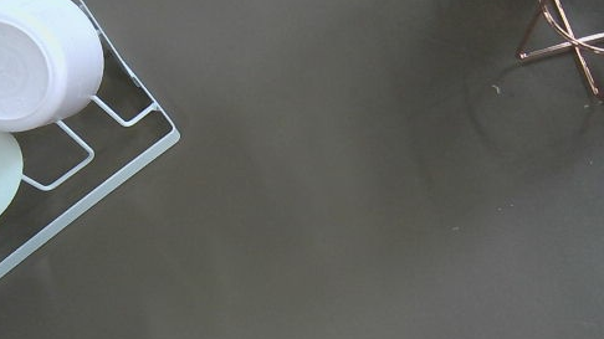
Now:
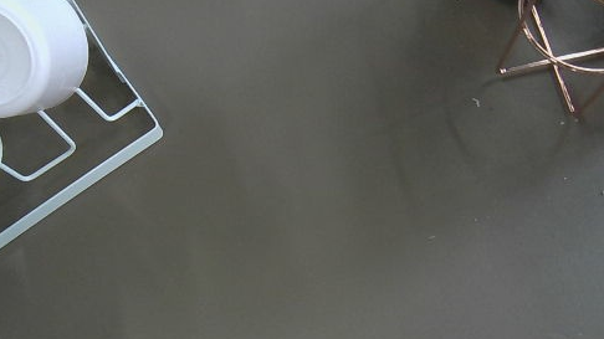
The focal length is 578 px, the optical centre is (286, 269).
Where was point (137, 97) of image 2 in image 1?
[153, 101]
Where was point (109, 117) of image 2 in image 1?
[126, 122]
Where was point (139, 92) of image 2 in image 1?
[155, 96]
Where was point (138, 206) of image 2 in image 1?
[159, 211]
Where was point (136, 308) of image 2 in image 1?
[161, 313]
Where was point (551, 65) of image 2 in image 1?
[572, 47]
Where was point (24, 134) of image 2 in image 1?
[43, 144]
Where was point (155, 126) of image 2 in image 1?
[172, 129]
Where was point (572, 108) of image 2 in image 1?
[596, 91]
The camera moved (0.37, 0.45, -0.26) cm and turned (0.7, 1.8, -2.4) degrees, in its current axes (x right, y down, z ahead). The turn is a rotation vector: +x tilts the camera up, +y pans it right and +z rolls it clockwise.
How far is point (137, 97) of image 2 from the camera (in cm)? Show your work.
Match in image 1: (153, 101)
Lens distortion: small
With the camera's turn undone = (153, 101) rotated by (-0.7, -1.8, 2.4) degrees = (141, 102)
Disparity in y = 102 − 97 = 5 px, too small to triangulate
Depth ≈ 42.2 cm
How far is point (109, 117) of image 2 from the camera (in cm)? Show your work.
Match in image 1: (126, 122)
Lens distortion: small
With the camera's turn undone = (126, 122) rotated by (-0.7, -1.8, 2.4) degrees = (113, 121)
Disparity in x = 113 − 109 = 4 px, too small to triangulate
Depth ≈ 41.9 cm
